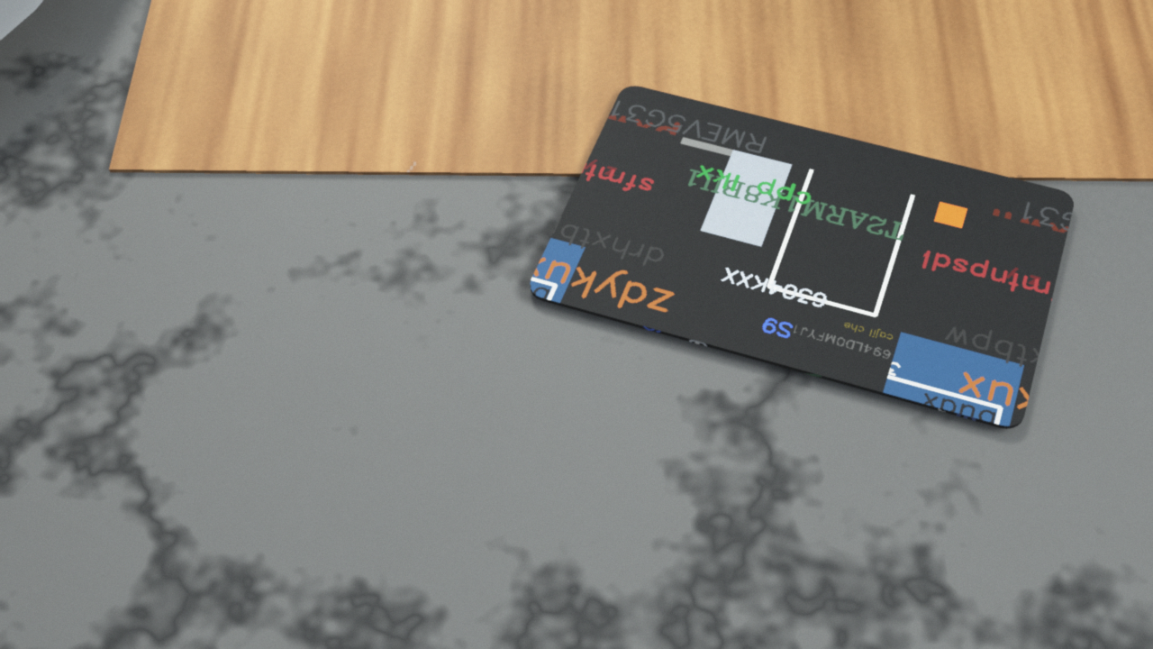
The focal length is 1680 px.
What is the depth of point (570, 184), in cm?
30.7
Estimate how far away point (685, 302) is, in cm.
28.8
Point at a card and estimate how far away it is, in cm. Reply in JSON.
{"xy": [812, 253], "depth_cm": 29.4}
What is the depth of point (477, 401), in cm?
27.8
